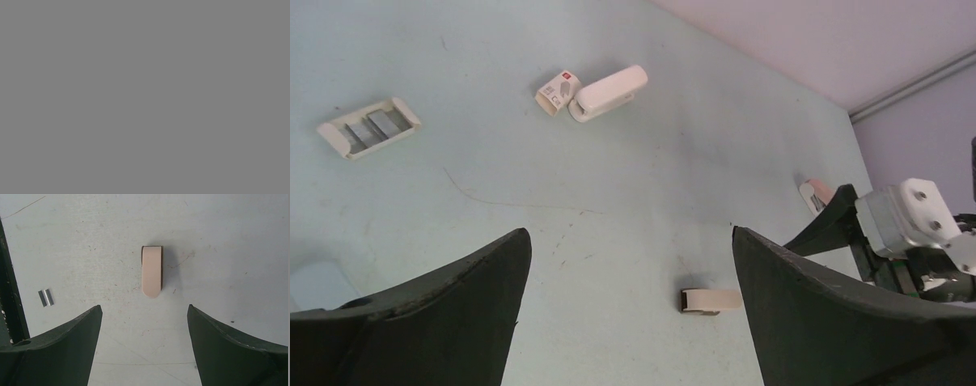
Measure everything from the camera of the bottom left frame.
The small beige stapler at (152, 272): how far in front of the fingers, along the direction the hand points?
0.063 metres
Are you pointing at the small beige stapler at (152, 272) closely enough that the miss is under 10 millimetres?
No
